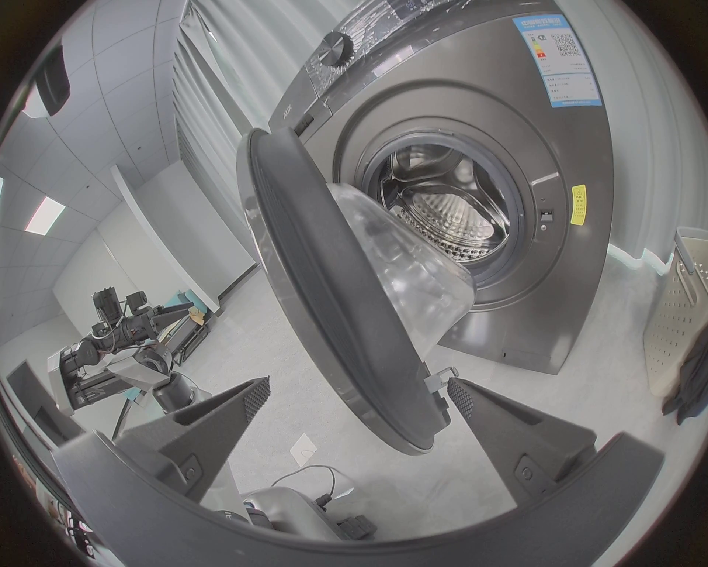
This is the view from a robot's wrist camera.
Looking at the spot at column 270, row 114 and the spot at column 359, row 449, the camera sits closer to the spot at column 359, row 449.
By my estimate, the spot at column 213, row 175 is 67.1 inches from the camera.
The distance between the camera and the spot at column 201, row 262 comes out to 107.2 inches.
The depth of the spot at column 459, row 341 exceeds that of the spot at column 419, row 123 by 11.4 inches.
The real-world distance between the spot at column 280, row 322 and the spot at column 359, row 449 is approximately 41.8 inches.
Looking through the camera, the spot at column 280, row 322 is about 53.1 inches away.
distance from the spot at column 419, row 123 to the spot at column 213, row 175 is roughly 97.7 inches
